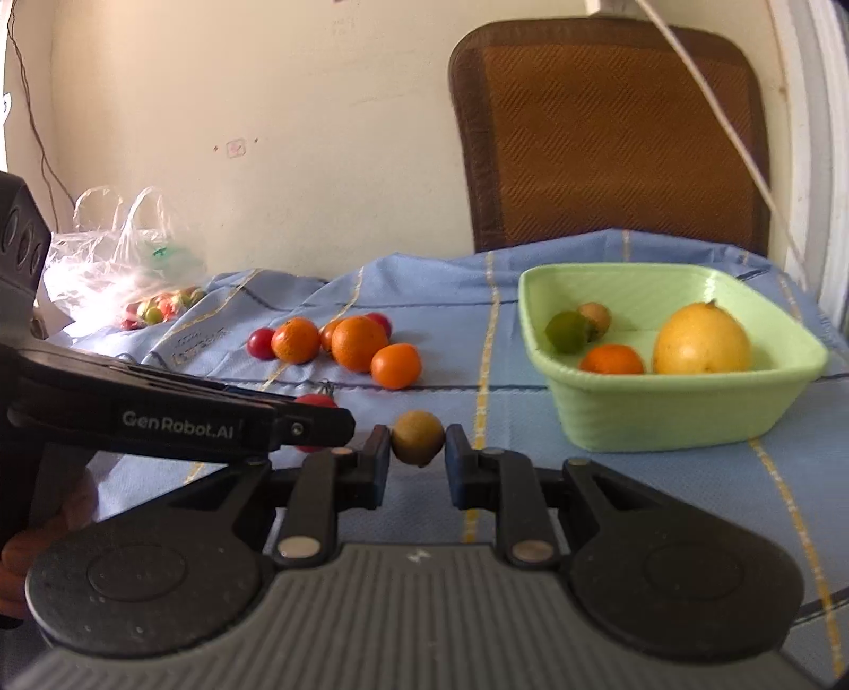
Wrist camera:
- To approach the smaller smooth orange fruit near column 296, row 343 from the side facing the yellow fruit near column 700, row 338, do I come in from the left or right, in the camera view?
= right
- From the middle of the image, which direction, right or left, should a sideways sweep go so that it reaches the border having never met the yellow fruit near column 700, row 338?
= left
- Is the claim 'the yellow fruit near column 700, row 338 is nearer the camera than the dark red fruit near column 258, row 348' false?
= no
